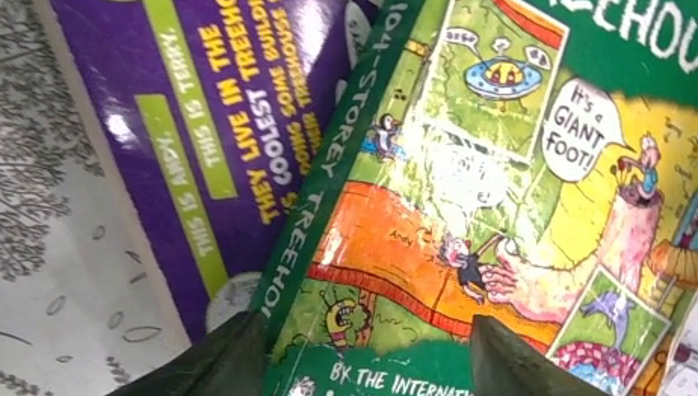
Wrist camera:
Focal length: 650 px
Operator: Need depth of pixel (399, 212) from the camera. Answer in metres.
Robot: 0.16 metres
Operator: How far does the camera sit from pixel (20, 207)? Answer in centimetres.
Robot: 16 centimetres
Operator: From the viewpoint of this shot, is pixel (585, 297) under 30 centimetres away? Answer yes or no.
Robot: yes
